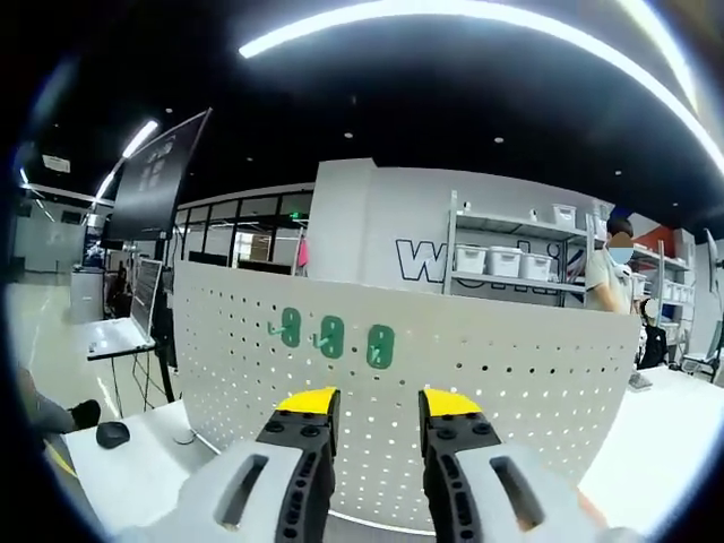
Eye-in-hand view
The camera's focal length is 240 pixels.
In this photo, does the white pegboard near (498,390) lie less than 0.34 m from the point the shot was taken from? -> Yes
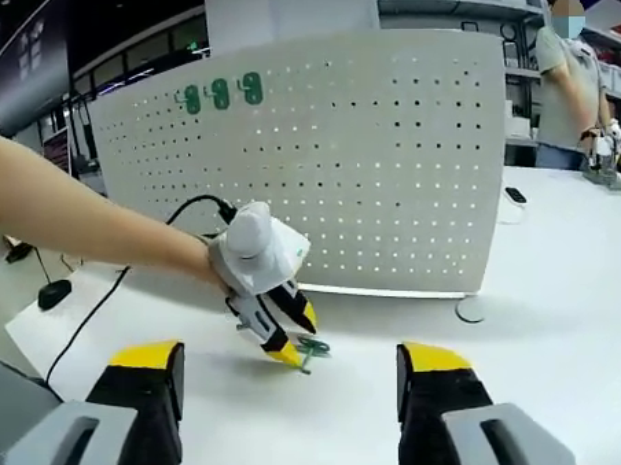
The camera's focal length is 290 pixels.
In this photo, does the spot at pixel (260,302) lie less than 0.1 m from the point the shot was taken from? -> No
